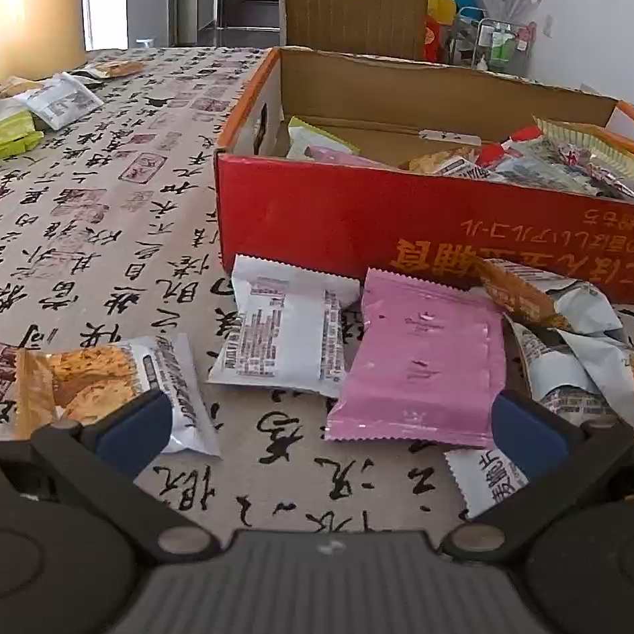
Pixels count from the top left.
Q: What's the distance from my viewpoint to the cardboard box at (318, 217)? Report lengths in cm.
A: 23.1 cm
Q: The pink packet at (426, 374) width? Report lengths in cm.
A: 5.8 cm
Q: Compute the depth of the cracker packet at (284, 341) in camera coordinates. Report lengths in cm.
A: 20.2 cm
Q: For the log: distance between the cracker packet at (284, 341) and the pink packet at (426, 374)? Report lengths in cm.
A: 5.9 cm
